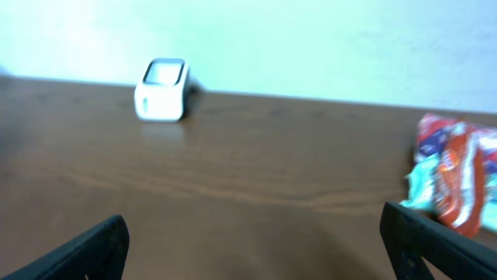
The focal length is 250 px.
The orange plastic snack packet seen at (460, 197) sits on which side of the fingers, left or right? right
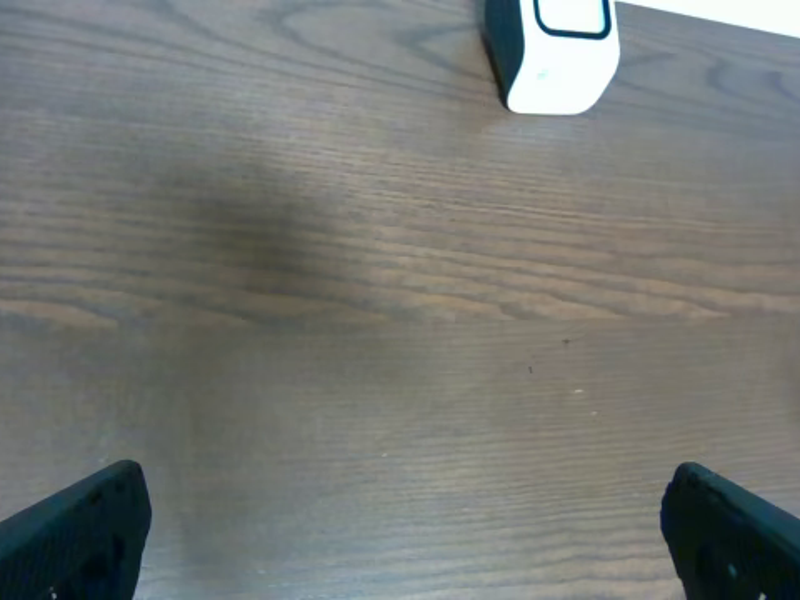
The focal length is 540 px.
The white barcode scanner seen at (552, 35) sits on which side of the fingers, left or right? right
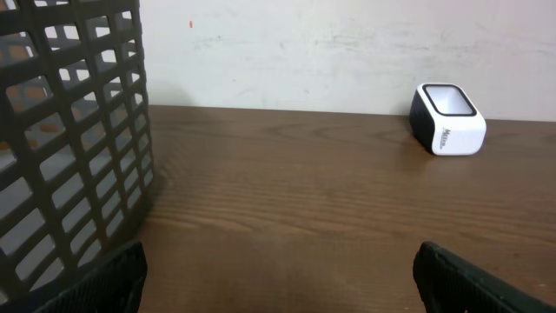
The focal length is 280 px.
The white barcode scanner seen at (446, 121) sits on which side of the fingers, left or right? right
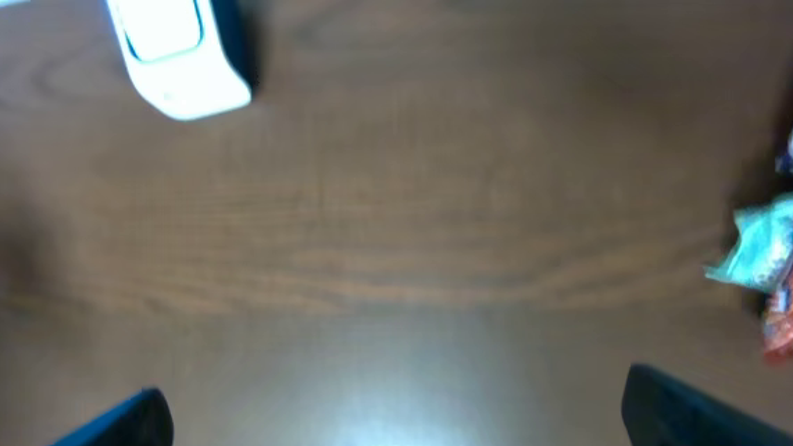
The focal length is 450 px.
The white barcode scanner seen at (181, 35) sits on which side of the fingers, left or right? left
